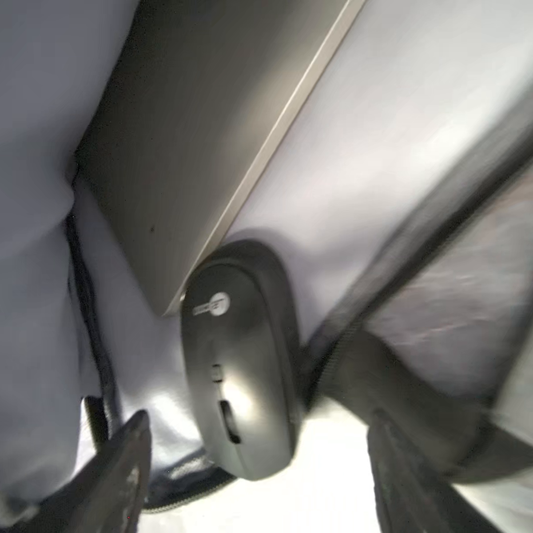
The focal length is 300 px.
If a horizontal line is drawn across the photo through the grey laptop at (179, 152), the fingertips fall below it.
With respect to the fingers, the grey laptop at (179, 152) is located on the left.
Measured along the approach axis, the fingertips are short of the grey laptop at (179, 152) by 4 inches.
